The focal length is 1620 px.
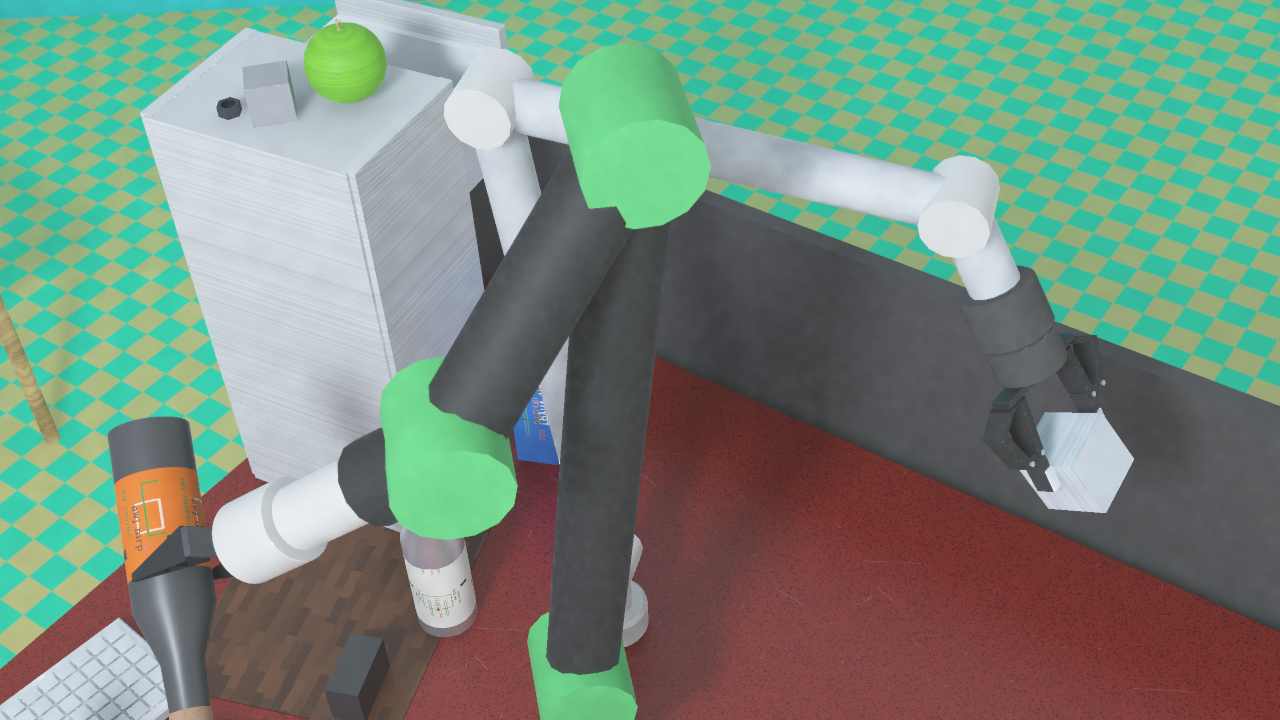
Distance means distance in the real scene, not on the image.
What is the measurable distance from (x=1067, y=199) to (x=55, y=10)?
251.6 centimetres

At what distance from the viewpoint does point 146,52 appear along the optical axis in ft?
12.880

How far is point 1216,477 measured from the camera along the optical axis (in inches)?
59.56

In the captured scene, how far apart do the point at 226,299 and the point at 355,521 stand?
0.580 meters

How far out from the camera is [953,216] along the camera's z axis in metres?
1.174

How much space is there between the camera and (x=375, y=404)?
1575mm

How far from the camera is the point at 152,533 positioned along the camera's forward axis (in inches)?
45.93

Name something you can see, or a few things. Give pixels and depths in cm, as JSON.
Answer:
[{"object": "cube", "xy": [1082, 461], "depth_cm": 124.5}]

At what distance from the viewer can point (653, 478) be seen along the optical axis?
1.749m

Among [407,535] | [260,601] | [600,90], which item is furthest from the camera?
[260,601]

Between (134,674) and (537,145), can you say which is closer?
(134,674)

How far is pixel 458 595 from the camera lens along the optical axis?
5.154 ft

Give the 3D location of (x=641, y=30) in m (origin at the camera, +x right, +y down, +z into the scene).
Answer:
(0.004, -0.791, 3.886)

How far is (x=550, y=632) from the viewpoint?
1.306 m

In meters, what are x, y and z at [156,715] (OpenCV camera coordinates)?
(-0.459, 0.337, 1.537)

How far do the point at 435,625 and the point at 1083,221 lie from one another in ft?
6.812

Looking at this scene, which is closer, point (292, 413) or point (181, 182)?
point (181, 182)

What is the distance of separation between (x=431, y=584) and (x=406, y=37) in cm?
54.1
